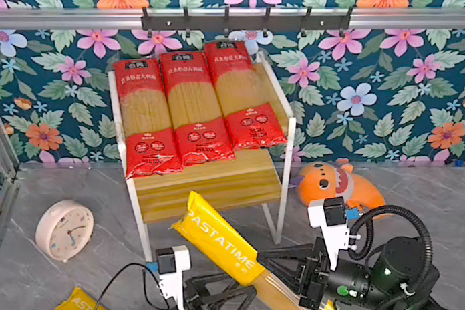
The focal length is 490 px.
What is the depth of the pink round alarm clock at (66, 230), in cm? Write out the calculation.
Edges: (49, 256), (82, 203)
Actual span ≈ 12.8 cm
Apparent span = sqrt((82 - 49)^2 + (256 - 203)^2) = 62 px
Depth = focal length * actual span / apparent span = 490 * 12.8 / 62 = 101.2 cm
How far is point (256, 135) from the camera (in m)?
0.79
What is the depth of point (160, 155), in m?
0.75
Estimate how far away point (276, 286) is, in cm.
72.4
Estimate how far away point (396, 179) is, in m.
1.21
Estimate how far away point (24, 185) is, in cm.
122.2
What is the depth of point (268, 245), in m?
1.09
